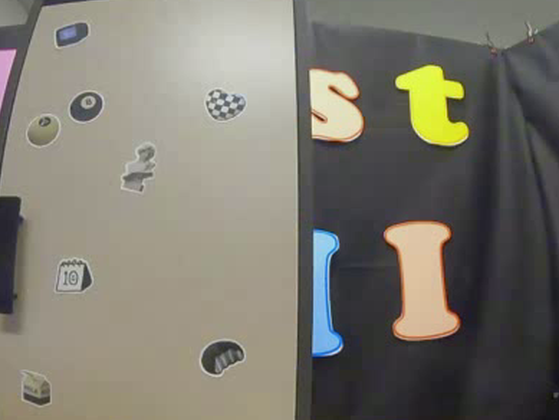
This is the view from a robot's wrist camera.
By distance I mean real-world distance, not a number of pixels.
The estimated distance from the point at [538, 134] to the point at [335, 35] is 65 centimeters.
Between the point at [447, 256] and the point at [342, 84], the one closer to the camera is the point at [447, 256].
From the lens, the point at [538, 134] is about 108 centimeters away.
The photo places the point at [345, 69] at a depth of 121 centimeters.
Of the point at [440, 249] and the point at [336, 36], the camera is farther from the point at [336, 36].
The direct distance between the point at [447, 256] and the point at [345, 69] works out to 62 centimeters.
